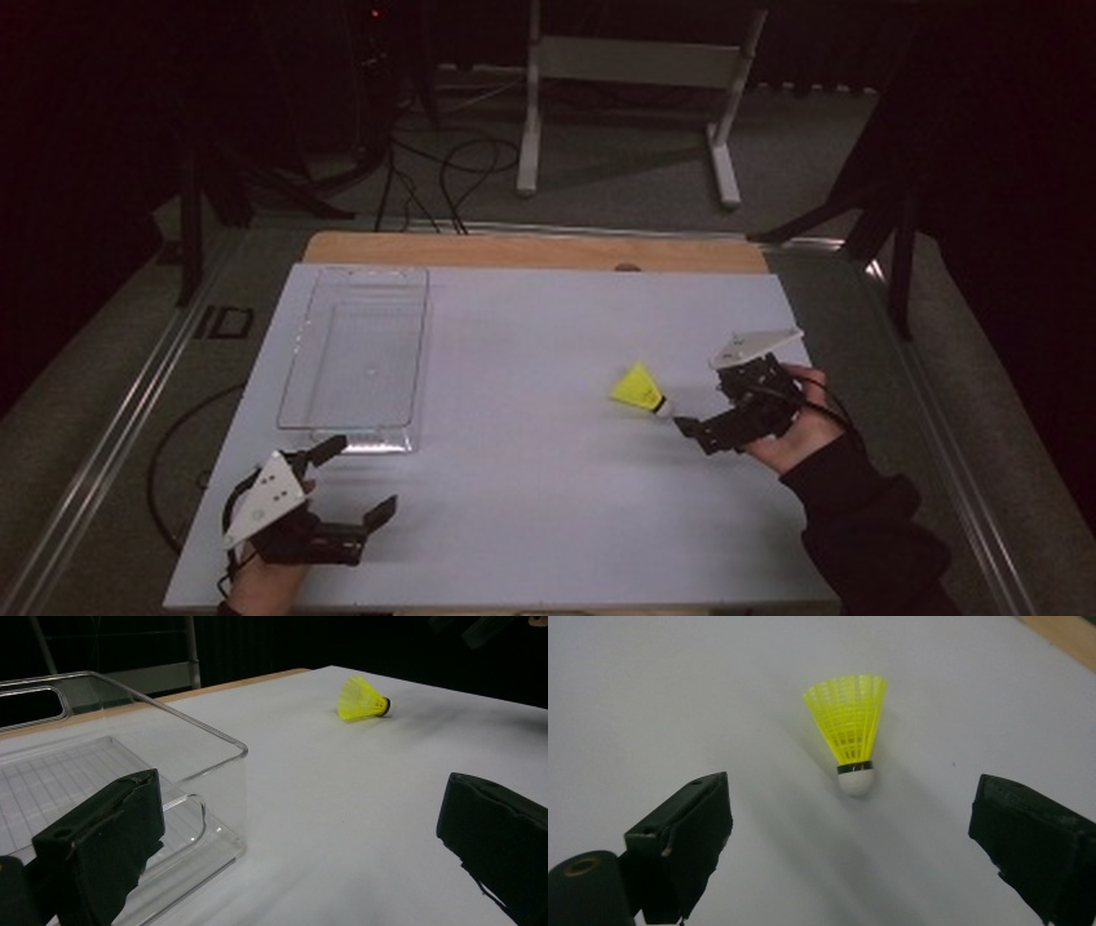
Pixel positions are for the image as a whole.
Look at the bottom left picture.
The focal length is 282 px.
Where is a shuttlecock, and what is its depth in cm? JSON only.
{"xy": [361, 699], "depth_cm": 39.1}
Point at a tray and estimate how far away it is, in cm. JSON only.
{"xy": [213, 738], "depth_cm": 17.2}
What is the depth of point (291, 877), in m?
0.178
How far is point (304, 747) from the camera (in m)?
0.328
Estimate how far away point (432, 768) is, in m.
0.298
